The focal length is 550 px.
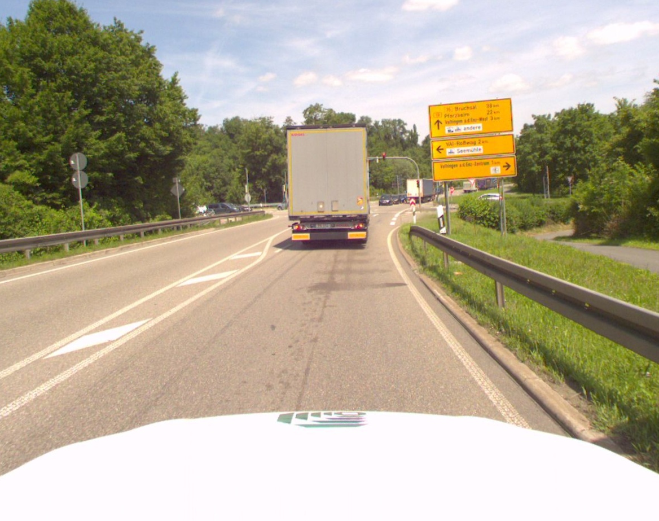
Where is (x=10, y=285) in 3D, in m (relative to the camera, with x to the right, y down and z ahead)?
(-6.36, 0.46, 10.79)

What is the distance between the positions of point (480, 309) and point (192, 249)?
13096mm

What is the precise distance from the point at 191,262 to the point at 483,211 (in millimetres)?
25028

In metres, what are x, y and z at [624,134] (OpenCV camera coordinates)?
(14.88, -6.34, 27.63)

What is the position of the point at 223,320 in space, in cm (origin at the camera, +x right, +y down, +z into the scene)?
(-142, 76, 729)

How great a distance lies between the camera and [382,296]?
29.3 ft

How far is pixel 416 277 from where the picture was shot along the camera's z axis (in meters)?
11.1

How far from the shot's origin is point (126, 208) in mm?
26004

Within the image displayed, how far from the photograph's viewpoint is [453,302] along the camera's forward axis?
26.1ft

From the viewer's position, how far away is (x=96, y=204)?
74.3 feet

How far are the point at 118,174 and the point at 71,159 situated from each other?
475cm

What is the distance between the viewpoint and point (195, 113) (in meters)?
30.5

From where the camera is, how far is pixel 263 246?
19409mm

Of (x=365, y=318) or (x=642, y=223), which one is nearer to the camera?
(x=365, y=318)

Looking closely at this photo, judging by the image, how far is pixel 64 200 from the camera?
2200 cm

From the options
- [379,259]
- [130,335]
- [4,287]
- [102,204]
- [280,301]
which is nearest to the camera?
[130,335]

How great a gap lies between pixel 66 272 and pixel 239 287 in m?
5.28

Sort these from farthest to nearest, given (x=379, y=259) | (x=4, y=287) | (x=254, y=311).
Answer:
(x=379, y=259)
(x=4, y=287)
(x=254, y=311)

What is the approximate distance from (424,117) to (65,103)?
1394 centimetres

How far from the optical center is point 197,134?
32208 millimetres

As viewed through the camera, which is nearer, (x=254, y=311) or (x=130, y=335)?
(x=130, y=335)

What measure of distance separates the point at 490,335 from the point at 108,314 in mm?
5243

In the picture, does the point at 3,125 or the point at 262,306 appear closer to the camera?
the point at 262,306
